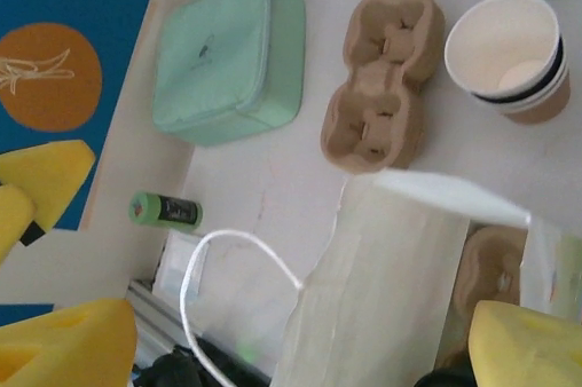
If the camera image is displayed rotated a half-turn, which side, right or left, would the cardboard carrier located at (x=493, y=265) be on relative to the small green tube located at (x=164, y=212)?
(A) left
(B) right
A
If this photo were mirrored left-to-right, would the small green tube located at (x=164, y=212) appear on the right or left of the cardboard carrier located at (x=493, y=265)?
(A) left
(B) right
B
If told to leave out the narrower object, which of the mint box located at (x=231, y=57) or the small green tube located at (x=164, y=212) would you keep?
(A) the mint box
(B) the small green tube
A
Towing the small green tube located at (x=164, y=212) and the cardboard carrier located at (x=493, y=265) away from the lens together, is the cardboard carrier located at (x=493, y=265) the trailing one?
(A) yes
(B) no
A
